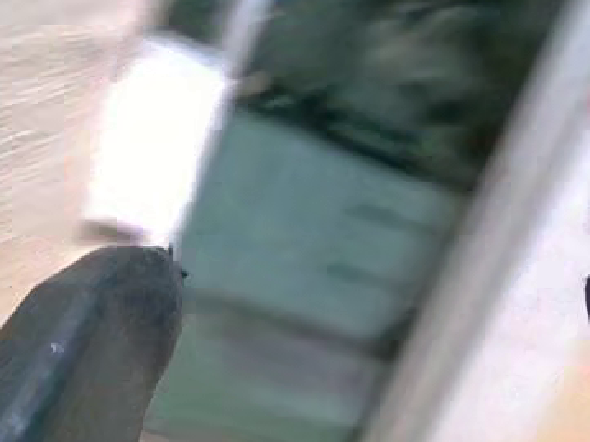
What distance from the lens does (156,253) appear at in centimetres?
9.7

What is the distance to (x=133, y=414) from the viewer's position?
0.278ft

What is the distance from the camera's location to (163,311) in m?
0.093

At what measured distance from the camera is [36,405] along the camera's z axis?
0.203 ft

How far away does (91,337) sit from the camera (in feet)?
0.232
